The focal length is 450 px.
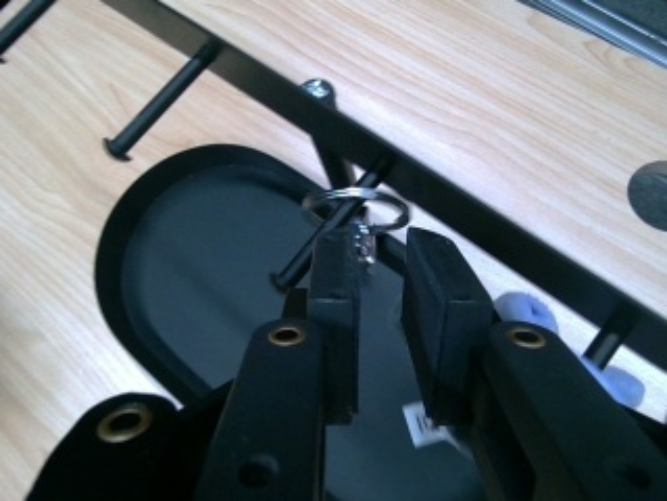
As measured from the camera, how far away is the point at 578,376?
0.201 ft

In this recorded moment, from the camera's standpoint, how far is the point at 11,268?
34.0 cm

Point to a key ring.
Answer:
[355, 205]

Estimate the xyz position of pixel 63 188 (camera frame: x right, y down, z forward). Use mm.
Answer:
(-209, -48, 353)

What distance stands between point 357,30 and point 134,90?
0.611 ft

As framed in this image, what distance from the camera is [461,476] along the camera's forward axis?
0.840ft

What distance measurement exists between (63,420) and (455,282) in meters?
0.316

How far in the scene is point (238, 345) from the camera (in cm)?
29.5

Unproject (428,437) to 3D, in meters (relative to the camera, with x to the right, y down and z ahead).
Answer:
(0.055, 0.108, 0.262)

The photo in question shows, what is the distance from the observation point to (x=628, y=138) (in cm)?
30.0

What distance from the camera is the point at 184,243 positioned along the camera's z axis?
1.055 feet

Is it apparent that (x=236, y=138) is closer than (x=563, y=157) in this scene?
No

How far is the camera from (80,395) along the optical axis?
30.5cm

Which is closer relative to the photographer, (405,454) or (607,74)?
(405,454)

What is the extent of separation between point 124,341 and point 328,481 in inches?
6.29

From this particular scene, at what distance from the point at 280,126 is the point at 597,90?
227mm

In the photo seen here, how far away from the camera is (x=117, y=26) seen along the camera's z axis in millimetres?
392

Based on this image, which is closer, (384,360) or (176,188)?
(384,360)
